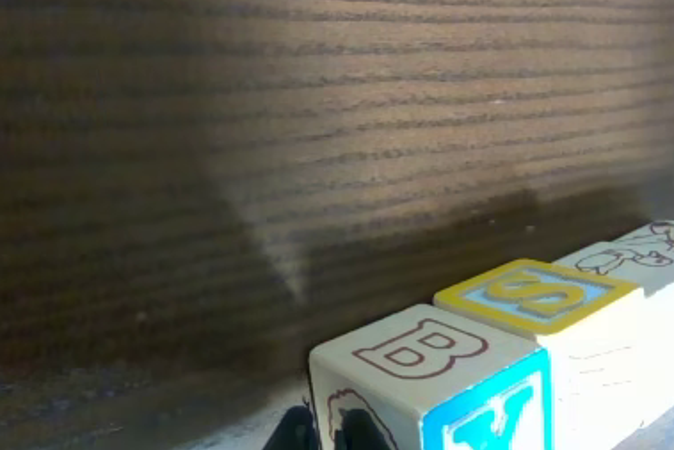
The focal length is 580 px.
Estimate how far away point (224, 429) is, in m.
0.100
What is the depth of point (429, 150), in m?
0.116
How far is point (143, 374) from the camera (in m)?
0.091
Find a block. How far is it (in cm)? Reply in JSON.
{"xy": [562, 306], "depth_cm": 10.6}
